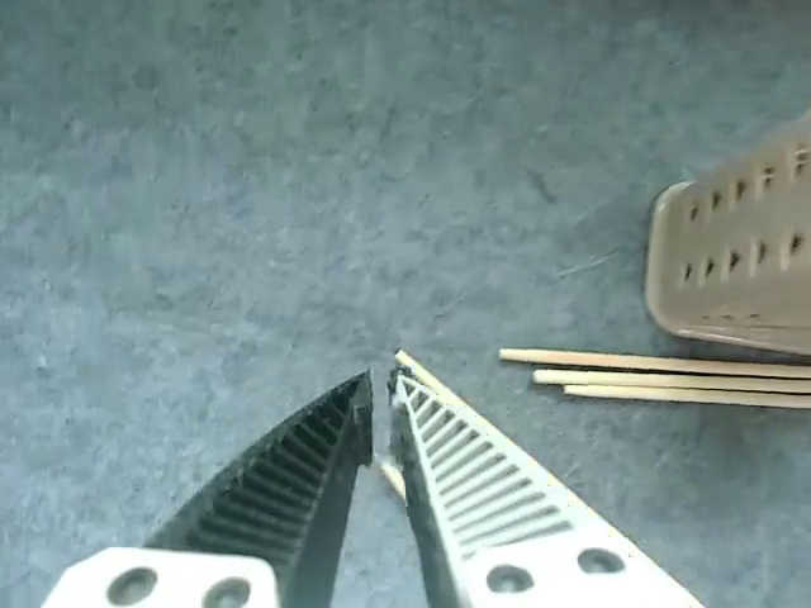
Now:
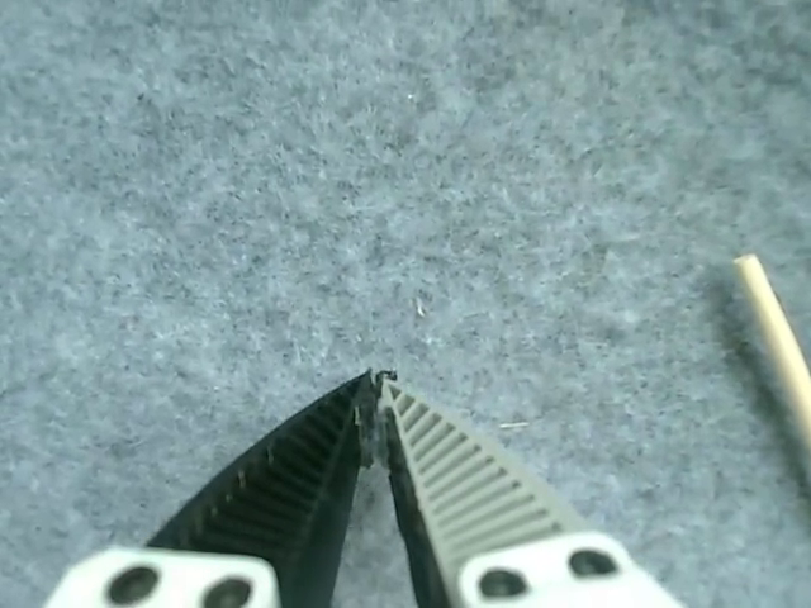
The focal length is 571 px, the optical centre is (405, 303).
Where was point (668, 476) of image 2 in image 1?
[372, 564]
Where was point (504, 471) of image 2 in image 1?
on the gripper
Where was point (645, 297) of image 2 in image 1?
hidden
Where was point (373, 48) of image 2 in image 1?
[188, 384]
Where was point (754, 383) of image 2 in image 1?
[400, 504]
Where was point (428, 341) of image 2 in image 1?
hidden
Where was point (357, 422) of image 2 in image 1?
on the gripper
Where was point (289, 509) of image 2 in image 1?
on the gripper
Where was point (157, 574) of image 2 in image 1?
on the gripper
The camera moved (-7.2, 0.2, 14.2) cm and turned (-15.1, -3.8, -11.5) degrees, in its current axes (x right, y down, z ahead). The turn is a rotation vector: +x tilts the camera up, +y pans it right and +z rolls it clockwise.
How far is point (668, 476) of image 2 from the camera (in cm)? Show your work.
In image 1: (372, 564)
Lens distortion: small
Corrected for the turn = (372, 564) rotated by (15.1, 3.8, 11.5) degrees = (378, 391)
Disparity in x = 378 - 668 = -290 px
Pixels from centre = 378 - 405 = -27 px
Depth = (focal length * move right - pixels from centre * move ahead) / disparity = (571 * (-7.2) - (-27) * 14.2) / (-290) = (-4111.2 - (-383.4)) / (-290) = -3727.8 / (-290) = 12.9 cm
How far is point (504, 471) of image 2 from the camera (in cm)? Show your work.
In image 1: it moves with the camera, so can't triangulate
Depth: about 9.1 cm
